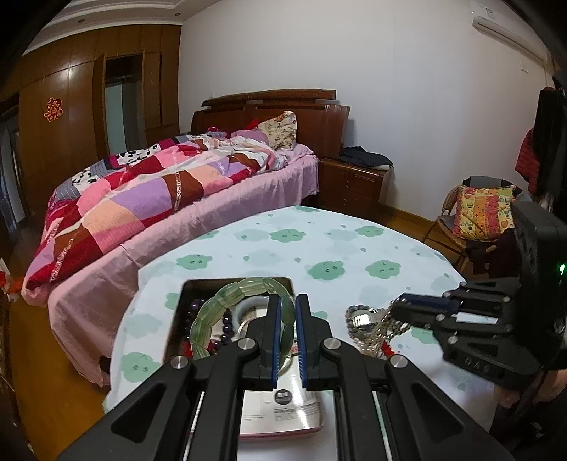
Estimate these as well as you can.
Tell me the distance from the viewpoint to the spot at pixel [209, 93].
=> 228.5 cm
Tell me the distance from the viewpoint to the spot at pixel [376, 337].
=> 18.5 cm
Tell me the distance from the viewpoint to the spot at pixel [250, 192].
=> 112.3 cm
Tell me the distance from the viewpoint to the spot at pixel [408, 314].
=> 15.7 cm
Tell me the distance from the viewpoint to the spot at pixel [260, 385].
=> 6.7 cm
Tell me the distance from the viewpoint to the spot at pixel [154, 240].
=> 71.8 cm
